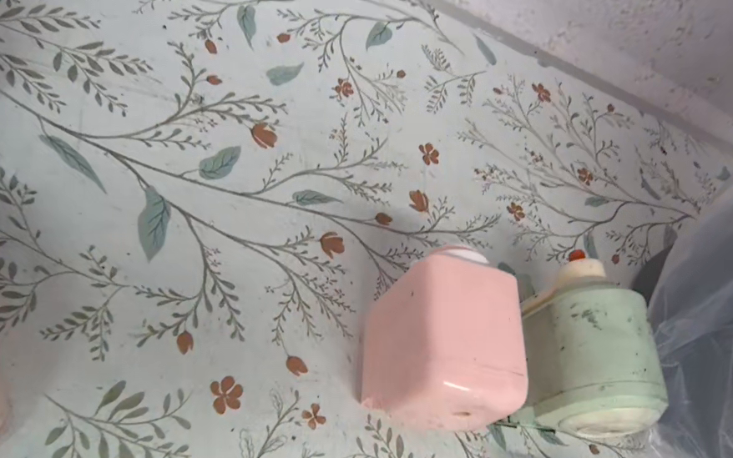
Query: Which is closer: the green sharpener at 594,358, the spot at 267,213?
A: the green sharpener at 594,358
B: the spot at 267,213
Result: A
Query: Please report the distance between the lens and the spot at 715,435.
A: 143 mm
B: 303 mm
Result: B
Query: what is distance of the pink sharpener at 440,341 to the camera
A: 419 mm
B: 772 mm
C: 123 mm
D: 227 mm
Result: D
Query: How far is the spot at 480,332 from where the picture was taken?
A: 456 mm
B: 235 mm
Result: B
